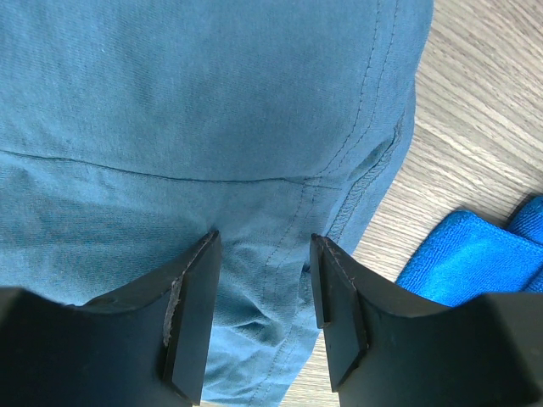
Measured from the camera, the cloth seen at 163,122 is 4 inches away.
